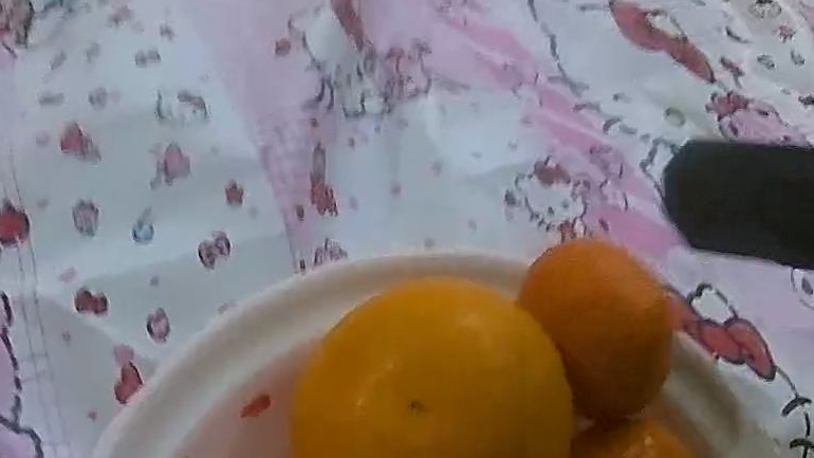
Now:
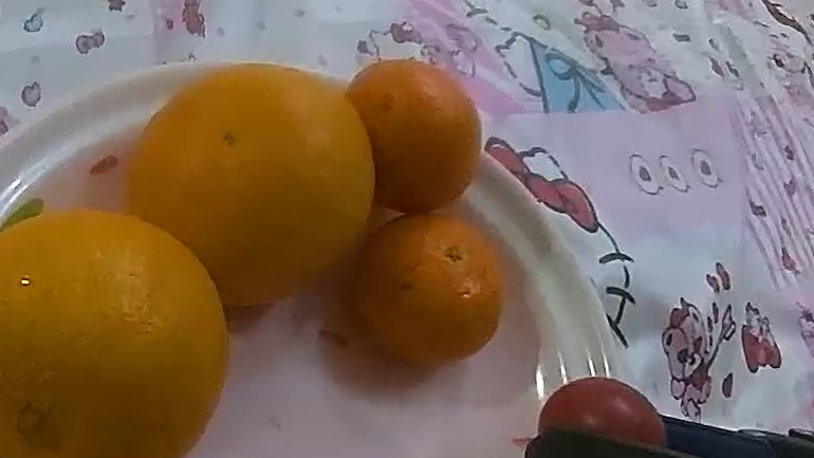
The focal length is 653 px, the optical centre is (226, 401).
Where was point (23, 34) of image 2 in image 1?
[134, 246]
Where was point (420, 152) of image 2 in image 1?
[619, 365]
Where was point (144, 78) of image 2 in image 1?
[285, 293]
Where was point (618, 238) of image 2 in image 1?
[795, 378]
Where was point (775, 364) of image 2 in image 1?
out of view
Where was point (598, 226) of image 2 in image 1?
[776, 370]
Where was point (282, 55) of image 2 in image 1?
[428, 226]
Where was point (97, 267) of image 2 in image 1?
out of view
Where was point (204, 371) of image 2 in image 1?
out of view
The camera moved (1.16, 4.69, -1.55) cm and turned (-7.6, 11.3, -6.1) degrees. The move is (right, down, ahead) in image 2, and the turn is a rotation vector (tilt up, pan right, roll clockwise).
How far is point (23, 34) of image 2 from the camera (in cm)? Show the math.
Match in image 1: (134, 246)
Lens distortion: too large to triangulate
Estimated depth ≈ 17.6 cm
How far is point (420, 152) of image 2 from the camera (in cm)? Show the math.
Match in image 1: (619, 365)
Lens distortion: too large to triangulate
Estimated depth ≈ 15.9 cm
